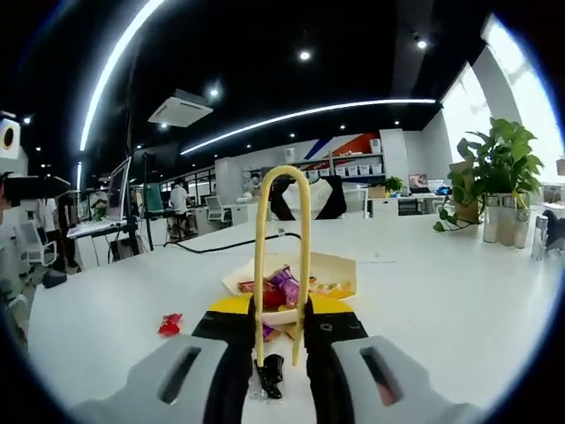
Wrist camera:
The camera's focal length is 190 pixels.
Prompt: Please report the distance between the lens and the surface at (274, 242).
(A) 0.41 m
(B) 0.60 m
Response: B

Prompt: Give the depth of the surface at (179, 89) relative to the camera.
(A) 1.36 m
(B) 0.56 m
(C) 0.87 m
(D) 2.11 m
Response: D

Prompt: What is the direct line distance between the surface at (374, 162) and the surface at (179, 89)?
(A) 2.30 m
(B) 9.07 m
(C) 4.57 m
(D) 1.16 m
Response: C

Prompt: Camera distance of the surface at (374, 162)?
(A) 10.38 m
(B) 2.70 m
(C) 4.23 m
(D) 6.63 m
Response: C

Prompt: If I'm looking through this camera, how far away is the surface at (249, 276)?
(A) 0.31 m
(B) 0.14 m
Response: A

